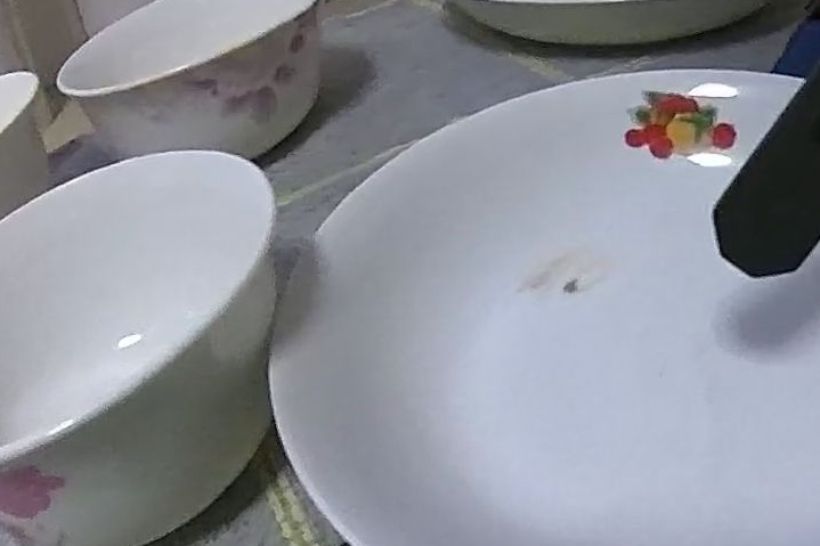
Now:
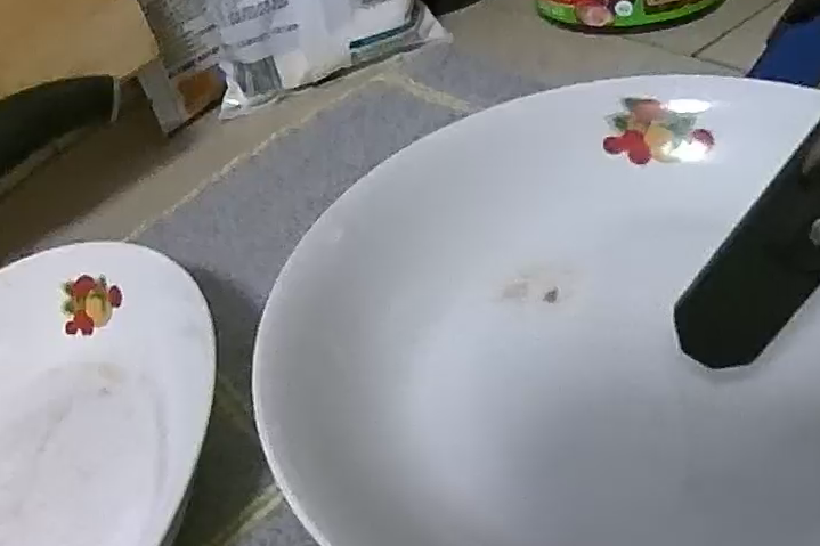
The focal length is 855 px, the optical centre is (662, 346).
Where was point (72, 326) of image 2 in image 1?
out of view
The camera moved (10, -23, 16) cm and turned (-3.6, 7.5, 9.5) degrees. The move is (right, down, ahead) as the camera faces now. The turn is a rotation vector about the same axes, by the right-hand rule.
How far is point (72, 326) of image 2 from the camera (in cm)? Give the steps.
In image 1: out of view, so can't triangulate
Depth by eye: about 23.7 cm
